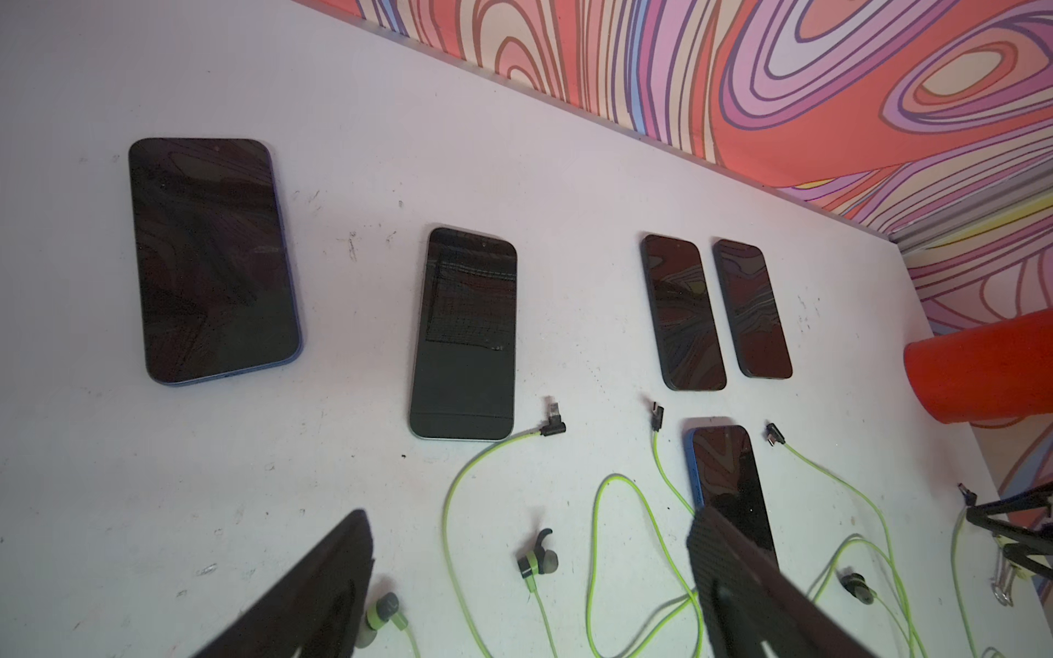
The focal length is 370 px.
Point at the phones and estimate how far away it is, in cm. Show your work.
Position in the image: (210, 257)
Edge pixels: (205, 139), (226, 376)
Span in pixels = √((226 − 205)² + (376 − 139)²) = 238 px
Physical span ≈ 14.9 cm
Distance = focal length × physical span ÷ span in pixels = 370 × 14.9 ÷ 238 = 23.2 cm
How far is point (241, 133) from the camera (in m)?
0.26
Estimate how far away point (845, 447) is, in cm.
39.2
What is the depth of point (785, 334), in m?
0.42
